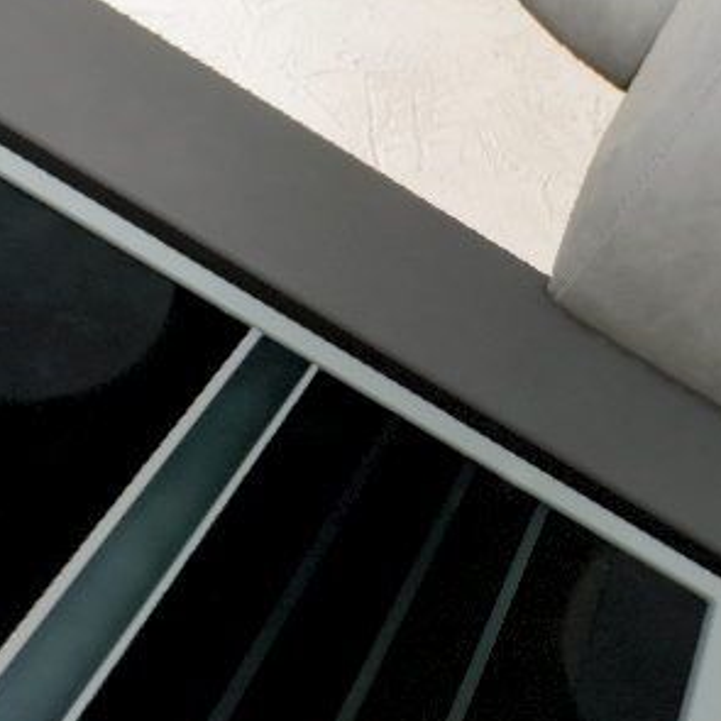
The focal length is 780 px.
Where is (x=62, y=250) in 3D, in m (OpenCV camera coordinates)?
(-0.45, -0.18, 1.31)

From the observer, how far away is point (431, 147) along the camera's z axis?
1.45 m

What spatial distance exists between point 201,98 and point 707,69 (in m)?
0.83

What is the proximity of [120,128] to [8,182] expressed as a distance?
196 millimetres

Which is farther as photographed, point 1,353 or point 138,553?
point 1,353

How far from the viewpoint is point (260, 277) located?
1254 millimetres

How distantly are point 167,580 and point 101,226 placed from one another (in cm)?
55

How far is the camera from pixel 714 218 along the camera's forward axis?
3.37ft

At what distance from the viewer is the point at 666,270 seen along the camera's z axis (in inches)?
43.8

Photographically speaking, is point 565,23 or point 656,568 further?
point 565,23

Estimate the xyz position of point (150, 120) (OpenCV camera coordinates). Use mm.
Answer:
(-329, -395, 1316)

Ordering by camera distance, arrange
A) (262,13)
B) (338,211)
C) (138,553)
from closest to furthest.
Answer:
(138,553) < (338,211) < (262,13)

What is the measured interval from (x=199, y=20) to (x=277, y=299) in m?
0.58

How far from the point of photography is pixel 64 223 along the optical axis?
1333mm

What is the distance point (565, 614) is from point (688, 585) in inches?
8.9

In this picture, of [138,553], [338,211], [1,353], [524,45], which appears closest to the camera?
[138,553]

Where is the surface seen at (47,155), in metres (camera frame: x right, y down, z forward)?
(-0.47, -0.32, 1.28)

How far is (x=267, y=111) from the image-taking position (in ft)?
4.50

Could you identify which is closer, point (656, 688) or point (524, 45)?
point (656, 688)

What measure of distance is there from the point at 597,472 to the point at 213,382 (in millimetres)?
615

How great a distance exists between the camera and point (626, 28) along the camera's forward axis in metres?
1.48

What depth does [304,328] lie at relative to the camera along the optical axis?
131 centimetres

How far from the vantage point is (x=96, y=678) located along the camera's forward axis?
1.09 metres
